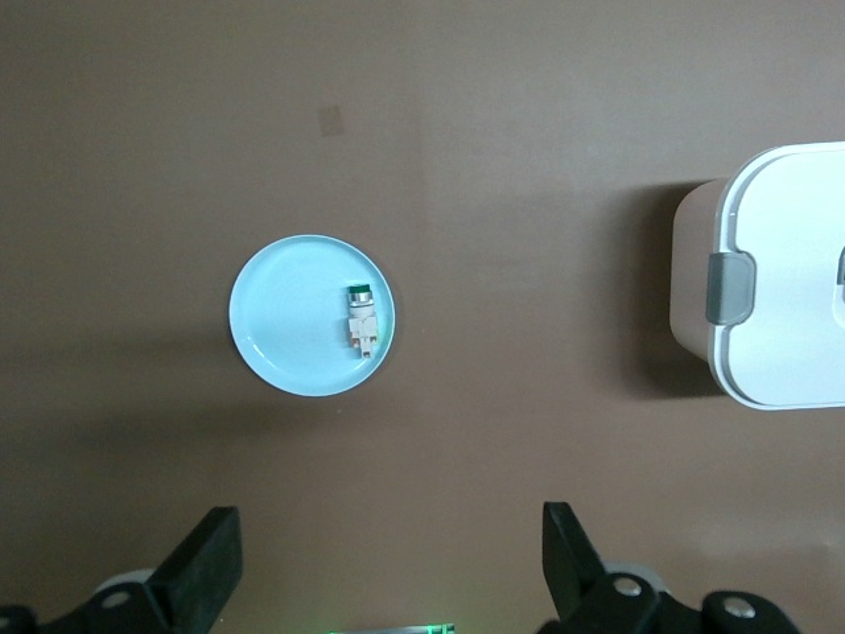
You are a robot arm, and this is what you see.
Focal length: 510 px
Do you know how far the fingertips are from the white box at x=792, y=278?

About 450 mm

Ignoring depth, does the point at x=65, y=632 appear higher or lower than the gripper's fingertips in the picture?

Lower

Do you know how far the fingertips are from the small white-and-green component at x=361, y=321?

About 405 mm

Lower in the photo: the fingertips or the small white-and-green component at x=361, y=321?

The fingertips

